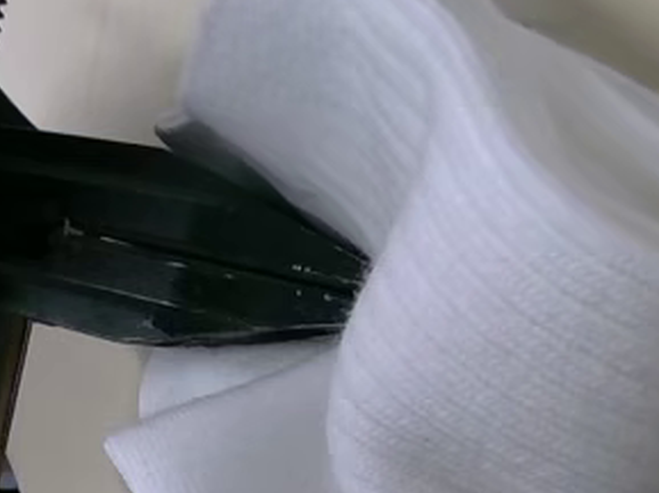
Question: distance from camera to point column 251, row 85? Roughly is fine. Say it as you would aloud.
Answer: thirteen centimetres

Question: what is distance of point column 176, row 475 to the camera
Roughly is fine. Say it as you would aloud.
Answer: eleven centimetres

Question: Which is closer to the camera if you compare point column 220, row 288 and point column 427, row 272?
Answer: point column 427, row 272

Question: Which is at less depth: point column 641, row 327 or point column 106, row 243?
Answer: point column 641, row 327

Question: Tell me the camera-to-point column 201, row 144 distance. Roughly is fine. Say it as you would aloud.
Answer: fourteen centimetres

